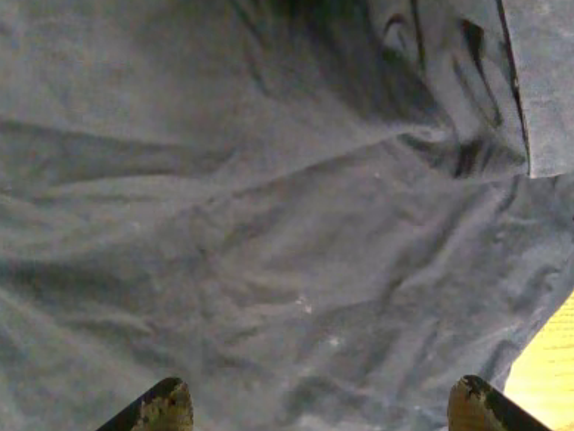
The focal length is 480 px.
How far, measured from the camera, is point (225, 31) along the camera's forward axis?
0.674ft

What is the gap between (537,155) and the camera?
218mm

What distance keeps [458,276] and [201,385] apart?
13.9cm

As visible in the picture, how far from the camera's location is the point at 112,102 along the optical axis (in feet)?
0.686

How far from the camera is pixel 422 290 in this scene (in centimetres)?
23.5

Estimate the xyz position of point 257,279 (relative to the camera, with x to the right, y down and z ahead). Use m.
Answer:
(-0.014, 0.031, 0.229)

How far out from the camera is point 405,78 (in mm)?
213

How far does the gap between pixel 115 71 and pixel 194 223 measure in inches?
2.81

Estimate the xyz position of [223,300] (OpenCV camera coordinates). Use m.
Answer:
(-0.030, 0.041, 0.230)

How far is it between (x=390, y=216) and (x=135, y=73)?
12.9cm

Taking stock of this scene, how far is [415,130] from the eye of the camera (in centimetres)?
21.8

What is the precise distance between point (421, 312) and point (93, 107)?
179 mm

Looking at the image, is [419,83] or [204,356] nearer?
[419,83]

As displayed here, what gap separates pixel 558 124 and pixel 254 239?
151 mm

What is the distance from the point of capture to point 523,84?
210 mm

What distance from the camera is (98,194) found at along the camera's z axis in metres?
0.217

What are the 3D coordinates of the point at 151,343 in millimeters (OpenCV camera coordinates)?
(-64, 61, 232)

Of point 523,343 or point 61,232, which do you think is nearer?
point 61,232

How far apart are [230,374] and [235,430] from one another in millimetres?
32

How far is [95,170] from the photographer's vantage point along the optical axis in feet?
0.704
